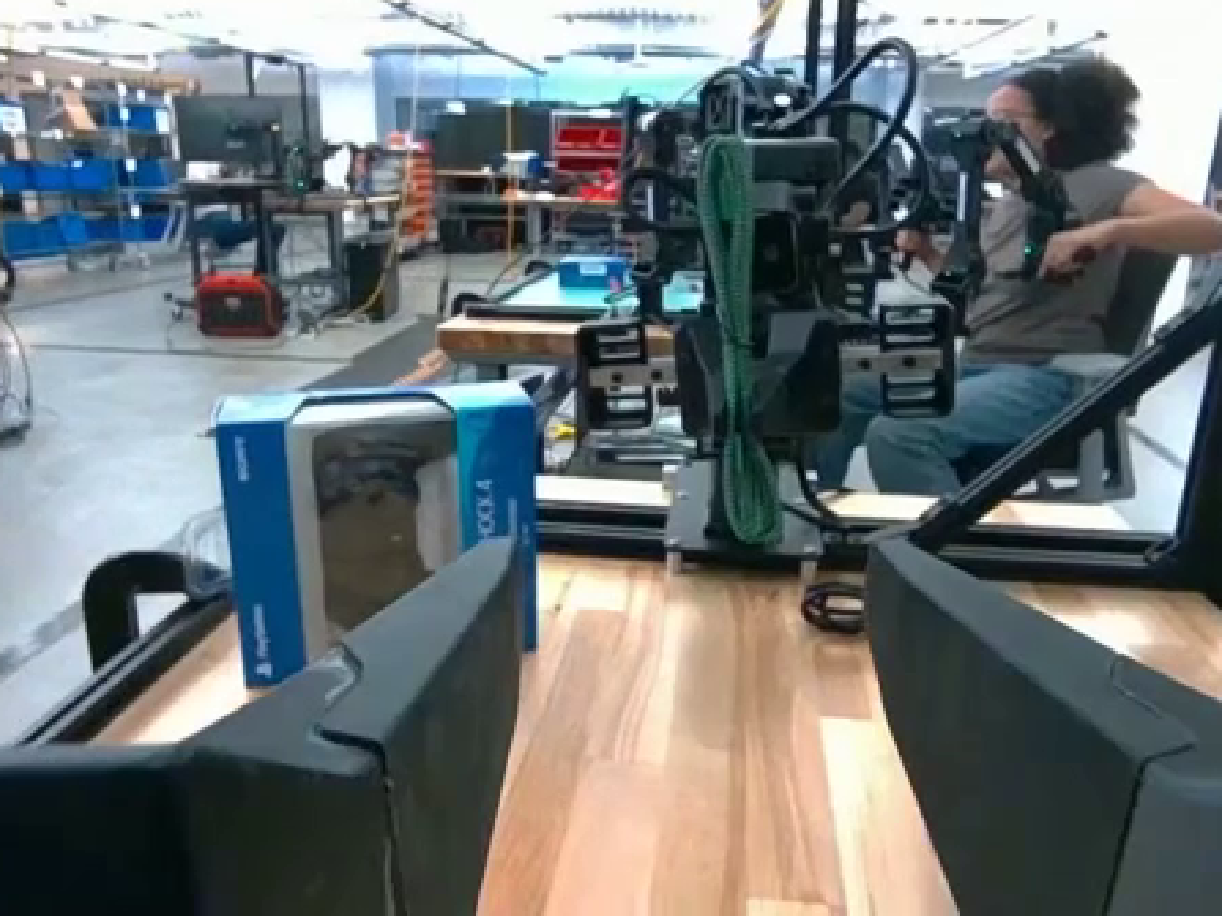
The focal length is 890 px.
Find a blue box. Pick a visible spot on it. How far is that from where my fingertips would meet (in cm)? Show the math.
Where the fingertips would meet: at (719, 585), depth ~ 11.0 cm
Blue box: at (373, 477), depth ~ 52.6 cm
Ahead = object depth - fingertip depth = 52.6 - 11.0 = 41.6 cm
Right of the fingertips ~ -16.7 cm
Down from the fingertips ~ 0.9 cm
Straight-line distance = sqrt(ahead**2 + right**2 + down**2) = sqrt(41.6**2 + (-16.7)**2 + 0.9**2) = 44.8 cm
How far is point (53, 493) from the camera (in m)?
2.704
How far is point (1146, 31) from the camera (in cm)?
423.7
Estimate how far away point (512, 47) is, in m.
4.728
